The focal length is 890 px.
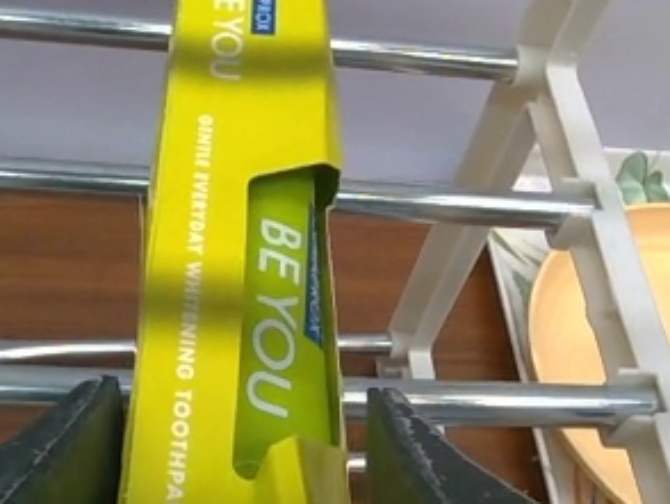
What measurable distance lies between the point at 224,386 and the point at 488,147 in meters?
0.181

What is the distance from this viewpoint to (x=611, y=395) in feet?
0.659

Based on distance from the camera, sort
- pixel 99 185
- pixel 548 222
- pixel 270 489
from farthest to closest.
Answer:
pixel 548 222
pixel 99 185
pixel 270 489

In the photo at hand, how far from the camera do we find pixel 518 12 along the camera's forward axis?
1.470ft

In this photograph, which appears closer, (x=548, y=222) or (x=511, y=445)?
(x=548, y=222)

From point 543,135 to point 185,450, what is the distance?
163 mm

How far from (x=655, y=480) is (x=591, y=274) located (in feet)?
0.182

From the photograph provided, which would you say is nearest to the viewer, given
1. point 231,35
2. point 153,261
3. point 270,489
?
point 270,489

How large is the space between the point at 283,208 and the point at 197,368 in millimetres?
40

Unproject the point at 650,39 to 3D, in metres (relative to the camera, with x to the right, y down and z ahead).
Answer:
(0.164, -0.110, 0.471)

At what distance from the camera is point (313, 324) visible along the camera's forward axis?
0.162m

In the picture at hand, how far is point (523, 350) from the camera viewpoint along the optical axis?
423mm

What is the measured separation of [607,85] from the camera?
49.5cm

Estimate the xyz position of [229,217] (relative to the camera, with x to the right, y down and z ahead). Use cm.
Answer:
(-2.0, -0.6, 16.6)

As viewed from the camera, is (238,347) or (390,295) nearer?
(238,347)

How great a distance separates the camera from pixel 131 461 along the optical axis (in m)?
0.135

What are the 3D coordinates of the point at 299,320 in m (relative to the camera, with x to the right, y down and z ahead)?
(-0.007, 0.012, 0.160)

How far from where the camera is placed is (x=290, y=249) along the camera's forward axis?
168mm

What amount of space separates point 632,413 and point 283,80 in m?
0.105

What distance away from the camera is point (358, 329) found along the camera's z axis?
432 millimetres

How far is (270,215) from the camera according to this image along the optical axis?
171mm

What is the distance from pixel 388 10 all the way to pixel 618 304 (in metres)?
0.263

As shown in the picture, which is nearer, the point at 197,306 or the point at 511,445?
the point at 197,306
